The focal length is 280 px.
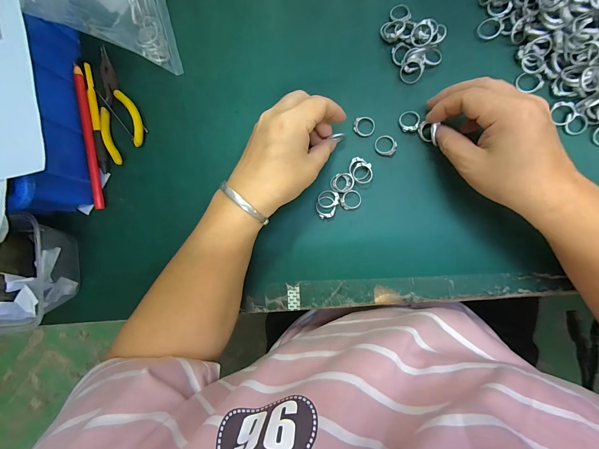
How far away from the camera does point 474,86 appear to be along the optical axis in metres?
0.225

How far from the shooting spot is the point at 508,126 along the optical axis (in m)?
0.199

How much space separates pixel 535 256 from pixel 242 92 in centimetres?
34.0

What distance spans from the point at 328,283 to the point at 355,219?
2.81 inches

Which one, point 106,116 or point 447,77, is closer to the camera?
point 447,77

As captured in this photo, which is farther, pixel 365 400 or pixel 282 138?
pixel 282 138

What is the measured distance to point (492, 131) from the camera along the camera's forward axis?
0.208 metres

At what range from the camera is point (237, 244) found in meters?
0.233

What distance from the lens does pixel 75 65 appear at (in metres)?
0.307

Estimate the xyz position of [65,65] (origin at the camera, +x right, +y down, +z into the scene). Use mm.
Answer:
(-251, -171, 300)

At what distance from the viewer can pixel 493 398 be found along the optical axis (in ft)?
0.573

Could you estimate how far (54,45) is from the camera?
29.0cm

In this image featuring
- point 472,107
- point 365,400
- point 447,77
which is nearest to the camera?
point 365,400

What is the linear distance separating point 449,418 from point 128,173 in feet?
1.180

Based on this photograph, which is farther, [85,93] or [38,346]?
[38,346]

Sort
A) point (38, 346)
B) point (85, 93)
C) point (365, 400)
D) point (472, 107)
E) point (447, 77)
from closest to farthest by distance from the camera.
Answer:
point (365, 400), point (472, 107), point (447, 77), point (85, 93), point (38, 346)

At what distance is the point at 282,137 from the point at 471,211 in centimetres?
19.7

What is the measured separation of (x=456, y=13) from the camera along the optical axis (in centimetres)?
28.1

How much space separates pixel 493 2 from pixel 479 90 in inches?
5.36

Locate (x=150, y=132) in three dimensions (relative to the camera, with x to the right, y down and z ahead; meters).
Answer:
(-0.168, -0.104, 0.314)

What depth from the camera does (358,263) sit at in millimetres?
286

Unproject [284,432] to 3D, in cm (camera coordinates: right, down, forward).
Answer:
(-0.8, 10.9, 14.6)

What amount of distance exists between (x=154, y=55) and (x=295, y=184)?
8.90 inches
